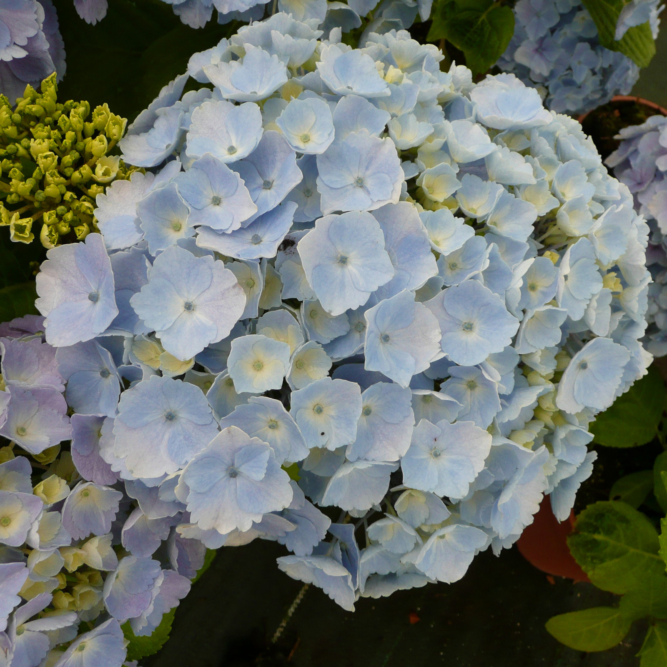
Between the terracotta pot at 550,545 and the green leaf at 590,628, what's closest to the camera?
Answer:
green leaf
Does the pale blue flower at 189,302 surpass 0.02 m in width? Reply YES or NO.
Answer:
YES
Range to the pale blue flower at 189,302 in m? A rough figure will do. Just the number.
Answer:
0.39
